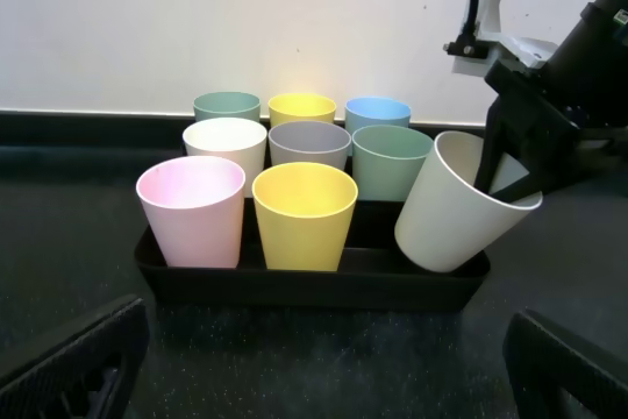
If the photo were cut vertically halfway between the pink cup near column 190, row 187 and the yellow cup near column 306, row 192, would the yellow cup near column 306, row 192 be on the right or left piece?
=> Right.
In the camera view, does sliding the pink cup near column 190, row 187 away from the yellow cup near column 306, row 192 mean moving it left or right?
=> Left.
